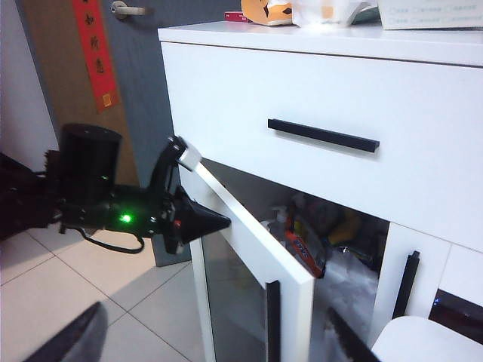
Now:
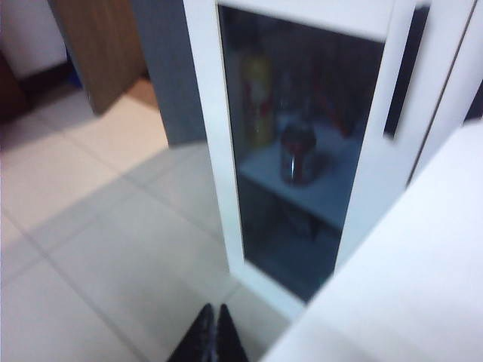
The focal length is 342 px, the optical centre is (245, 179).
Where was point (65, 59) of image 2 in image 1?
hidden
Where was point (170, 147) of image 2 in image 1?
[157, 266]
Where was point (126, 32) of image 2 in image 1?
[124, 158]
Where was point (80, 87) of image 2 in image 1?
hidden
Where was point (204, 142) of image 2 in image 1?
[192, 261]
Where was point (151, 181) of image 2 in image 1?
[137, 303]
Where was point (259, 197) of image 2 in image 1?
[244, 337]
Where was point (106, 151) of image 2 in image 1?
[95, 271]
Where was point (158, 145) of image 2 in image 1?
[145, 265]
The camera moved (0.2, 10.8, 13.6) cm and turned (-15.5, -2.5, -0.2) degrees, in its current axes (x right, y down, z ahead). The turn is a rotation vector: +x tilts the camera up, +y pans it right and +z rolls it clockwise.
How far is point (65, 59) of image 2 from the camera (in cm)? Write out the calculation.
Same point in image 1: hidden, so can't triangulate
Depth by eye ~ 200.6 cm
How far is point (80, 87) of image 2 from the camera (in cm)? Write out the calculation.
Same point in image 1: hidden, so can't triangulate
Depth by eye ~ 207.0 cm
